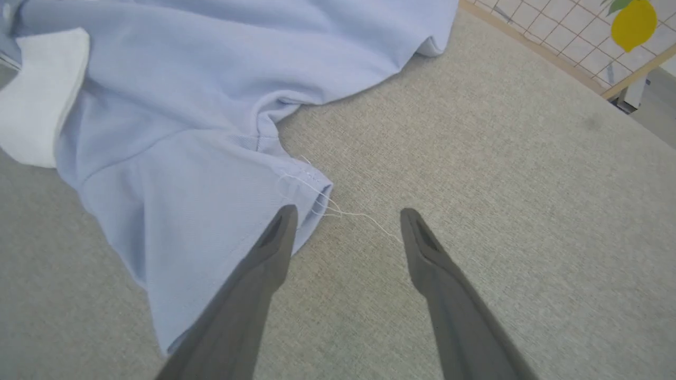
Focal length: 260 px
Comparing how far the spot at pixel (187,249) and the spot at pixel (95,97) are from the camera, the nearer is the spot at pixel (187,249).
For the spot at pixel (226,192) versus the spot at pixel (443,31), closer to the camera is the spot at pixel (226,192).
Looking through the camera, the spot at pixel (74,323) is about 0.146m away.
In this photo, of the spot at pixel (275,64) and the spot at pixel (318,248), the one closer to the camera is the spot at pixel (318,248).
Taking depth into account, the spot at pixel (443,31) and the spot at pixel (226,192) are 0.223m apart.
